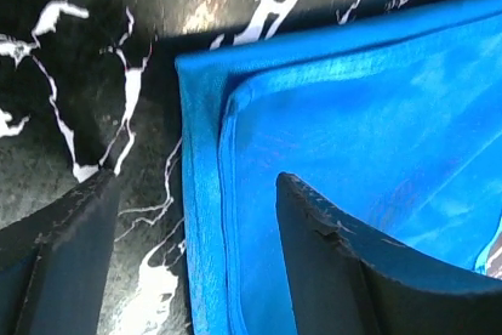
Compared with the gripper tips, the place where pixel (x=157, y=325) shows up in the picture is lower.
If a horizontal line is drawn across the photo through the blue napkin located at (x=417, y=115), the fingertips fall below it.
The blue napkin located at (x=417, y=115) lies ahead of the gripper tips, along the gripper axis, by 0.048 m.
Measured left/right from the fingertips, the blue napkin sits 0.092 m to the right.
